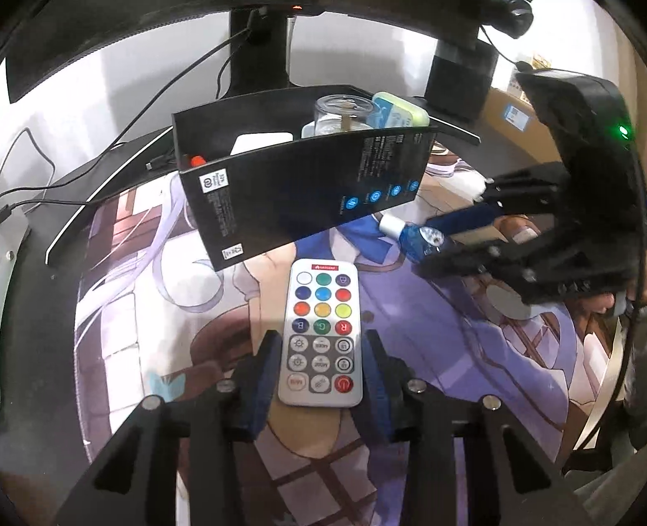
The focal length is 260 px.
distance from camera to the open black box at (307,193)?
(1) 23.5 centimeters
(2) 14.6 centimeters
(2) 14.6 centimeters
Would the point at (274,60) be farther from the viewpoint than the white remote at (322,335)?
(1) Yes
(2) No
(1) Yes
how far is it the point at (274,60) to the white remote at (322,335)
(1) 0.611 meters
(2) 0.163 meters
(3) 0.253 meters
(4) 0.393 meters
(4) 0.393 meters
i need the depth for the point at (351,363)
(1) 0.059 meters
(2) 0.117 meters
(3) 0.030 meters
(2) 0.117 meters
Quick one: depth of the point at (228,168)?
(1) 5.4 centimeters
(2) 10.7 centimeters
(2) 10.7 centimeters
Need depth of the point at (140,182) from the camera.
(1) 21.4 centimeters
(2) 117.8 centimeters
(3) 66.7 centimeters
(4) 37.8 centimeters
(1) 21.4 centimeters
